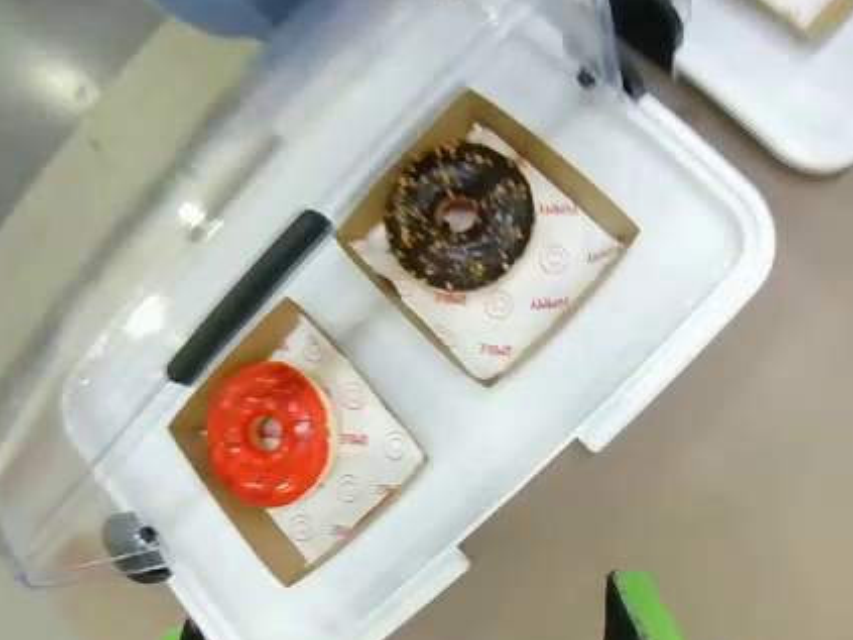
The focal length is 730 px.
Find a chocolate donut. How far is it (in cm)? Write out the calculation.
Location: (460, 184)
Endpoints: (386, 216), (533, 216)
Span in the image = 533 - 386 = 147 px
Physical span ≈ 9.0 cm
Depth = focal length × physical span / span in the image = 730 × 9.0 / 147 = 44.7 cm
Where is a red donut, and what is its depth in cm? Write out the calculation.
Location: (271, 437)
Endpoints: (270, 362), (270, 505)
Span in the image = 505 - 362 = 143 px
Physical span ≈ 9.3 cm
Depth = focal length × physical span / span in the image = 730 × 9.3 / 143 = 47.5 cm
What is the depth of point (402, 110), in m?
0.47
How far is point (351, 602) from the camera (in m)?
0.47
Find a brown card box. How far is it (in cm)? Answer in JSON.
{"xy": [468, 110], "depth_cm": 43.5}
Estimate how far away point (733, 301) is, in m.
0.37
